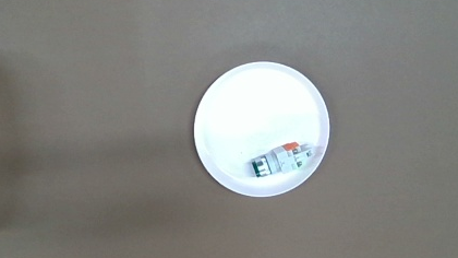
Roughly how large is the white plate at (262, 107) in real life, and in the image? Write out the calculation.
Physical size ≈ 18.3 cm
Edge pixels: (261, 62), (261, 196)
Apparent size = 196 - 62 = 134 px
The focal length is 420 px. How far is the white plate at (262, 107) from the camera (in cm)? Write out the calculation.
Depth = focal length * physical size / apparent size = 420 * 18.3 / 134 = 57.4 cm
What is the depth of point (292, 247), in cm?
61.9
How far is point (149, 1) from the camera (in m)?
0.564
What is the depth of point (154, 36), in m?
0.571
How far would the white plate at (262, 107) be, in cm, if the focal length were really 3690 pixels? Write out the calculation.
Depth = focal length * physical size / apparent size = 3690 * 18.3 / 134 = 503.9 cm
